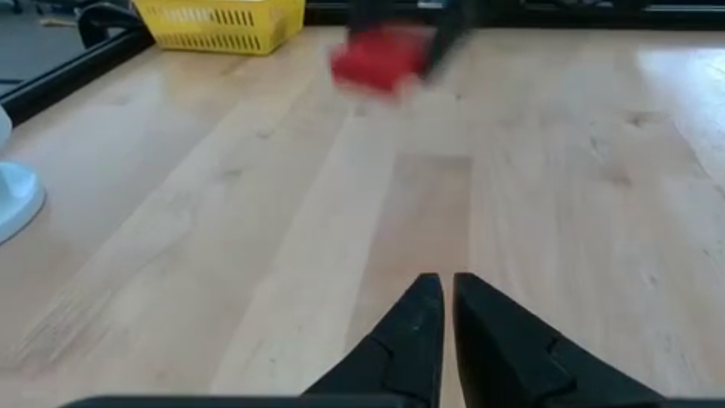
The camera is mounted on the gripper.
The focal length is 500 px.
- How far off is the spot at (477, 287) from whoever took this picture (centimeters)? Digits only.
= 9.6
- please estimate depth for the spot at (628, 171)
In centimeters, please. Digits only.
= 28.9
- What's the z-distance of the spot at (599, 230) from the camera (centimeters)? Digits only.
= 24.8
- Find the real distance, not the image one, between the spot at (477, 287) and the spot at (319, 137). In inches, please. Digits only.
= 10.5
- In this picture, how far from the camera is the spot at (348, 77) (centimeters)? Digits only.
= 22.9
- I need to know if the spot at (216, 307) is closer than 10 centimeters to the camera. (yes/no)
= No
